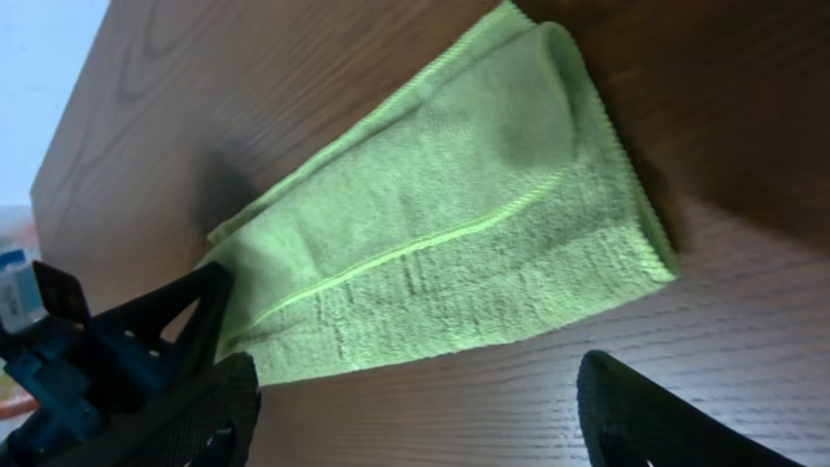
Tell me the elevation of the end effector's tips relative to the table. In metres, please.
0.097
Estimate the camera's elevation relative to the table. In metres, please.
0.167
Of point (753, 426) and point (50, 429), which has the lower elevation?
point (753, 426)
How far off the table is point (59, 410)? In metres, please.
0.124
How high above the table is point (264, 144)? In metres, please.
0.000
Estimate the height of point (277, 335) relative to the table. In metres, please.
0.017
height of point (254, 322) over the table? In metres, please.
0.019
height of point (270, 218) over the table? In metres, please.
0.021
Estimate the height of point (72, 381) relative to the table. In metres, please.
0.117
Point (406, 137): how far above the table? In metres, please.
0.016
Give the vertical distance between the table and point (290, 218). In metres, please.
0.021
